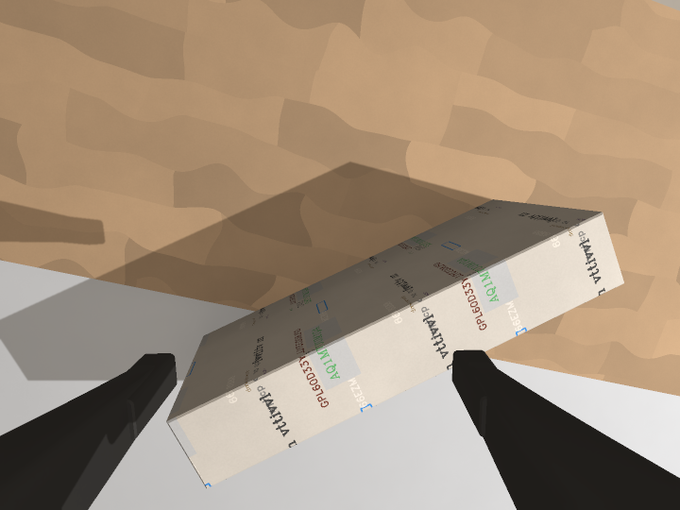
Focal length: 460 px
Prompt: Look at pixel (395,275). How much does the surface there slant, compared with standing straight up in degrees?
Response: 0

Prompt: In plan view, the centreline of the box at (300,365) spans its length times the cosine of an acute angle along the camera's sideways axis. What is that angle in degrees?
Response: 24

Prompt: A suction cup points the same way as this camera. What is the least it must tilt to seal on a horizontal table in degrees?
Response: 13

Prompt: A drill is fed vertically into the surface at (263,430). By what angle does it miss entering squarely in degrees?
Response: 0

